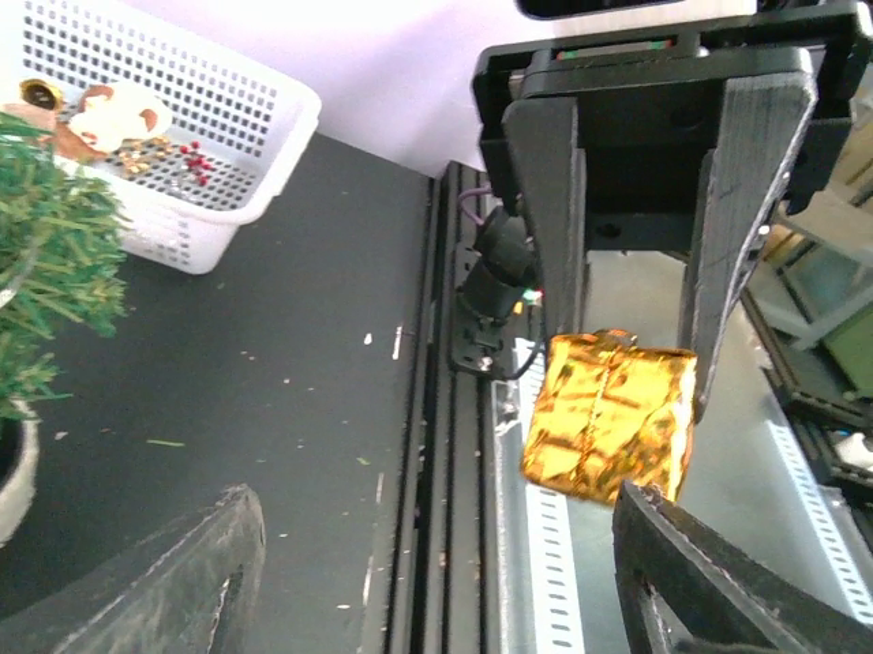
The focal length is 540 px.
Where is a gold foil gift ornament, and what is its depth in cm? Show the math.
Position in the image: (610, 416)
Opposite edges: (537, 399), (691, 438)
Apparent span = sqrt((691 - 537)**2 + (438 - 399)**2) = 159 px
True span ~ 3.2 cm
Distance from the camera = focal length * true span / apparent span = 540 * 3.2 / 159 = 10.9 cm
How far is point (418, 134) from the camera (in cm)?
79.8
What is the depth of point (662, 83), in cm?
13.3
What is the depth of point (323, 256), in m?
0.571
